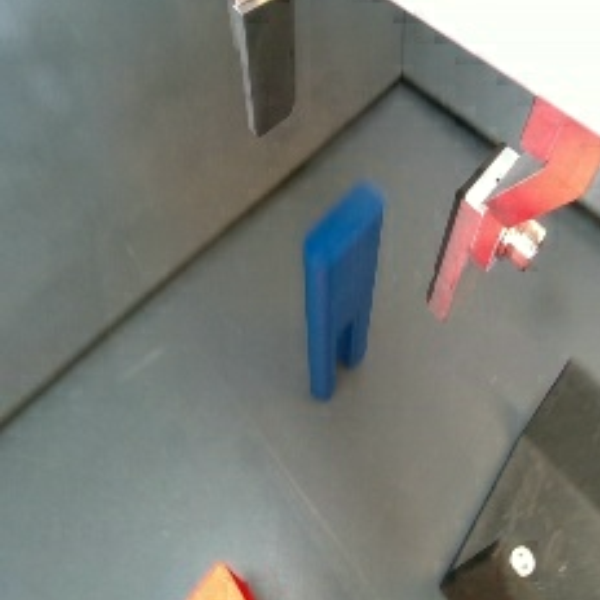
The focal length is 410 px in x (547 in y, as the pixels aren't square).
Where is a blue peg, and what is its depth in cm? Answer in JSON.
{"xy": [342, 252], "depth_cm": 16.2}
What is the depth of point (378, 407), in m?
0.237
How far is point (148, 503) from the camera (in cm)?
21.3
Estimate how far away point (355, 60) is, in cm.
33.8
